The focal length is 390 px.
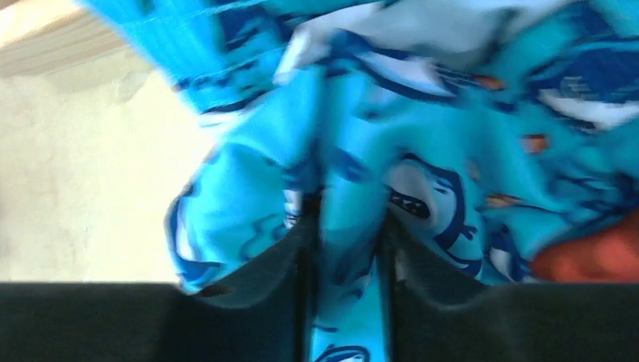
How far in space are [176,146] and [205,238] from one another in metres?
0.122

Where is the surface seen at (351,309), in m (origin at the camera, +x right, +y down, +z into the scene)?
(0.010, 0.040, 0.124)

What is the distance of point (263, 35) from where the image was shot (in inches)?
4.50

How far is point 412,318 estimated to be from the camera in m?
0.064

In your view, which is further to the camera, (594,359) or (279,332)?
(279,332)

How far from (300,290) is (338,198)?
26mm

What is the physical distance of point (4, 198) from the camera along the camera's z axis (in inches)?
13.40

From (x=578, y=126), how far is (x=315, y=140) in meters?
0.082

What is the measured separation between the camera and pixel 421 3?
108 mm

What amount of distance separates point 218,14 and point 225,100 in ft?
0.095

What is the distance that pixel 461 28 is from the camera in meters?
0.112

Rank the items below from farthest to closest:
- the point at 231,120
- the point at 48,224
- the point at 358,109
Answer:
the point at 48,224 → the point at 231,120 → the point at 358,109

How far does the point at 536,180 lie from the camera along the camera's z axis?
121 mm

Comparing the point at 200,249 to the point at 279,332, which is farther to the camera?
the point at 200,249

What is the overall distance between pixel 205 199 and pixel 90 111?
18.9 centimetres

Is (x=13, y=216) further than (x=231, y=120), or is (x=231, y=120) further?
(x=13, y=216)

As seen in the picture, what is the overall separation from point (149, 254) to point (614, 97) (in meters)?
0.265

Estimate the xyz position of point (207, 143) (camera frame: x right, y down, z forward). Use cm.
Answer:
(-6.2, -2.1, 22.5)

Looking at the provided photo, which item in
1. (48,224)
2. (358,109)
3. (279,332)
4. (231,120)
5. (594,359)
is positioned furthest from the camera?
(48,224)

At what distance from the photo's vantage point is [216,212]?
0.125 meters

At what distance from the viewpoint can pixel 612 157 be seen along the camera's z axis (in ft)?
0.371

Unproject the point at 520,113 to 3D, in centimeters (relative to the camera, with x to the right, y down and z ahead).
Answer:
(6.5, -2.2, 12.2)

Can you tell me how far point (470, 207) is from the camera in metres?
0.119
